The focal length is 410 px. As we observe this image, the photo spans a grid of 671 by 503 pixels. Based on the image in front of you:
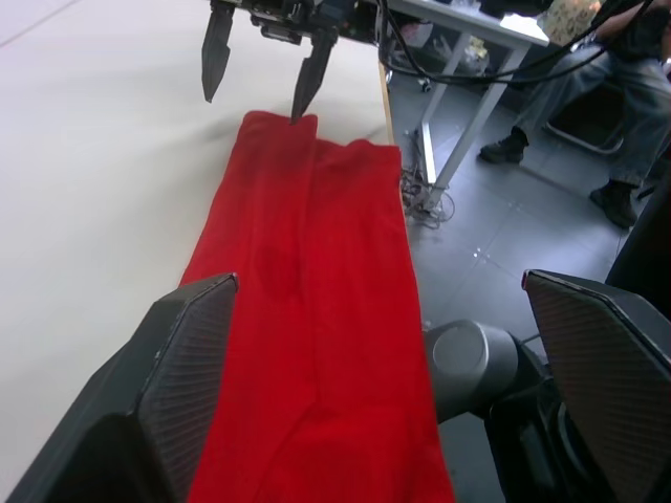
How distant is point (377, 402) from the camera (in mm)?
223

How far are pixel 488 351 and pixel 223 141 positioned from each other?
0.32 metres

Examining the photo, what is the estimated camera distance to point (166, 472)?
0.06m

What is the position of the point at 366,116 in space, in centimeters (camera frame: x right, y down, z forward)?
(3.3, -14.4, 44.2)

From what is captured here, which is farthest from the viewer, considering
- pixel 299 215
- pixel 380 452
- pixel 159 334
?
pixel 299 215

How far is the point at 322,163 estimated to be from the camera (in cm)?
36.0

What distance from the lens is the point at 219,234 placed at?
0.28 m

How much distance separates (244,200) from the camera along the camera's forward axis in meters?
0.31

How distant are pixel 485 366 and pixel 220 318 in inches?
14.88

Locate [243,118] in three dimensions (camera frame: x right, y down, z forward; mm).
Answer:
(-85, -122, 381)

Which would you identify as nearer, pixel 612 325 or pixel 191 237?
pixel 612 325

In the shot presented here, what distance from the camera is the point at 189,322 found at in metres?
0.07

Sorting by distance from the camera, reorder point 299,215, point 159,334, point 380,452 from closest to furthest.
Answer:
point 159,334, point 380,452, point 299,215

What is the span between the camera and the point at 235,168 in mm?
331

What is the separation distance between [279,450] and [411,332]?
10.7cm

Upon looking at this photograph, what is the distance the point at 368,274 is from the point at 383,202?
0.08 metres

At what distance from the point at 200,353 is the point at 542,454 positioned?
0.34 meters

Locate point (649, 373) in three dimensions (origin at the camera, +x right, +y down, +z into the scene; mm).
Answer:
(48, 19, 62)

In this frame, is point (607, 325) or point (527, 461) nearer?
point (607, 325)

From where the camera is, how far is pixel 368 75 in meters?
0.51

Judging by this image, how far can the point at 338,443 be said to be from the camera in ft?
0.67

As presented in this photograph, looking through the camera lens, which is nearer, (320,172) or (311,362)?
(311,362)

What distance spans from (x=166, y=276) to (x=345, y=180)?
169 mm
